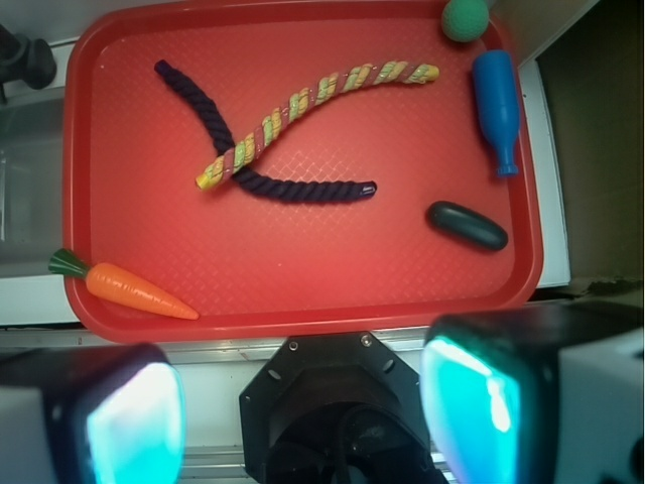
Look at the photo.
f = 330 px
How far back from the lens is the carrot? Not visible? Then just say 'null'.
0.263 m
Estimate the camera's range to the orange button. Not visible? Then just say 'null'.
null
